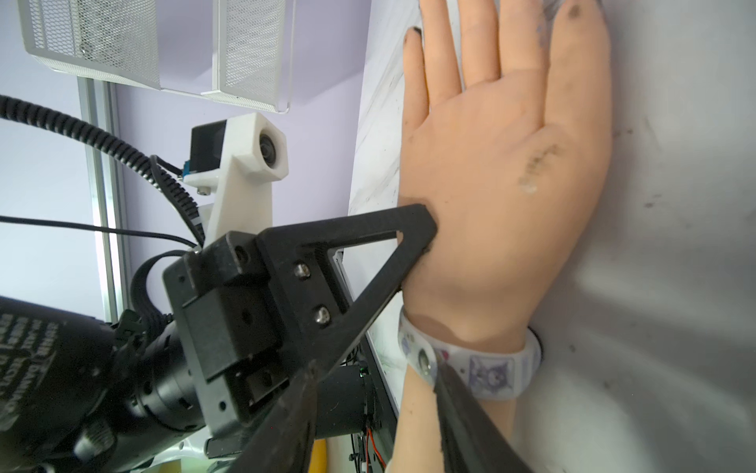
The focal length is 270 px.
Prompt: Are the gripper fingertips closer than 6.9 centimetres to the white patterned watch at (497, 375)? Answer yes or no.
Response: yes

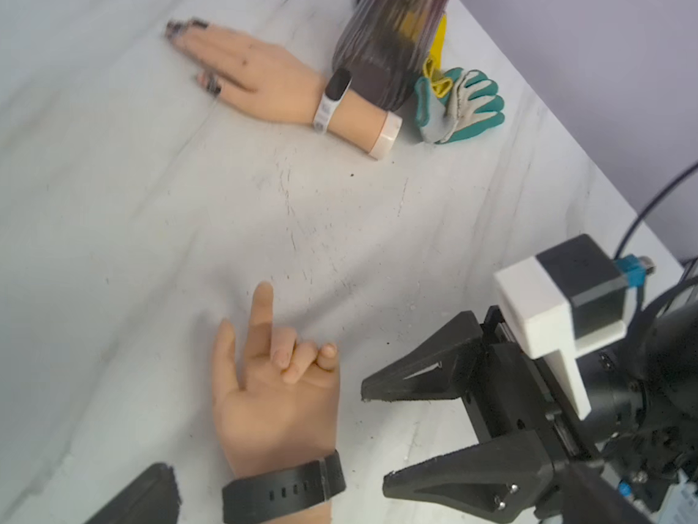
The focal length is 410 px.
Prompt: Are the gripper fingertips closer than 20 centimetres to the black-strapped watch at (262, 497)? Answer yes or no.
Response: yes

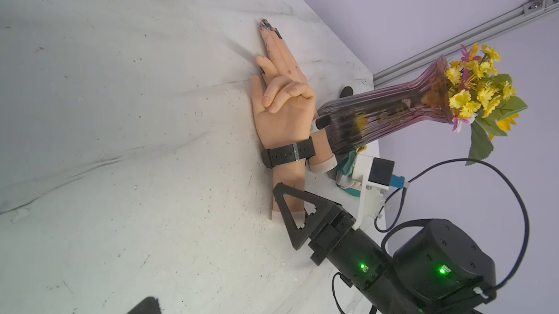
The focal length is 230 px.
Prompt: Are the gripper fingertips closer than 20 centimetres to the black-strapped watch at (290, 153)? Answer yes or no.
Response: no

